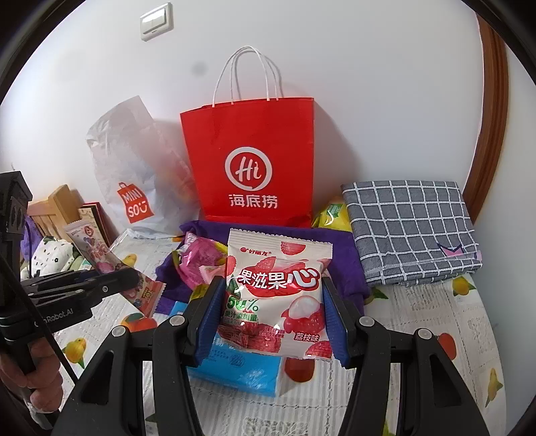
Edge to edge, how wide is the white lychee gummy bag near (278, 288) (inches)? About 2.0 in across.
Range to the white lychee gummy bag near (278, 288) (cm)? Roughly 10.2 cm from the viewpoint.
